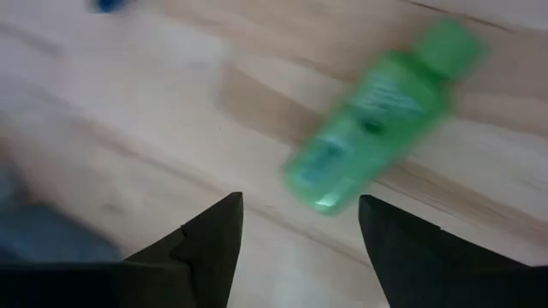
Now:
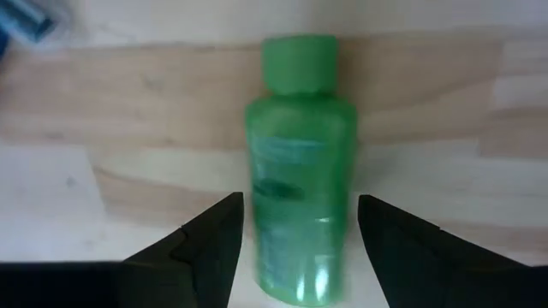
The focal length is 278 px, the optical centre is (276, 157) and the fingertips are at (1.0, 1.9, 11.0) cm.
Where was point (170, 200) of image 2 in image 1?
[275, 109]
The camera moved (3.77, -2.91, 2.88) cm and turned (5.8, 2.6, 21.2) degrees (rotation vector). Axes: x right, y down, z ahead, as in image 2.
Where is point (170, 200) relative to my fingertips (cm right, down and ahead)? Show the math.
In image 1: (275, 109)
Lens distortion: small
Without the rotation = (275, 109) rotated by (-5.8, -2.6, -21.2) degrees = (251, 143)
Disparity in x = 251 - 170 = 81 px
Pixels from centre = 251 - 276 = -25 px
Depth = (focal length * move right - pixels from centre * move ahead) / disparity = (278 * 3.77 - (-25) * 2.88) / 81 = (1048.06 - (-72)) / 81 = 1120.06 / 81 = 13.8 cm
Right of the camera = (x - centre x) * depth / focal length = (170 - 276) * 13.8 / 278 = -5.3 cm
Down from the camera = (y - centre y) * depth / focal length = (200 - 157) * 13.8 / 278 = 2.1 cm
Offset = (right, down, depth) - fingertips = (-5.3, 2.1, 13.8) - (1.0, 1.9, 11.0) = (-6.3, 0.2, 2.8) cm
Is that point where the fingertips would close? no
